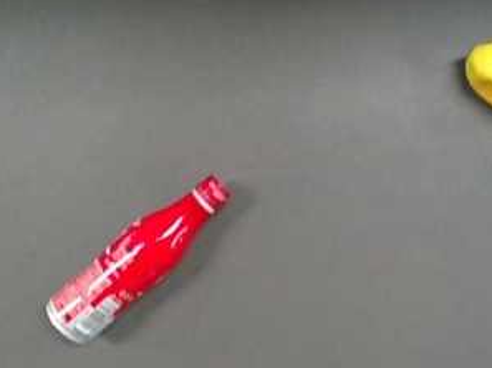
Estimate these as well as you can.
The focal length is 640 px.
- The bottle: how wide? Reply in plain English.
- It measures about 5.1 cm.
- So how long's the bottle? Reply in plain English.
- I'd guess 18.7 cm.
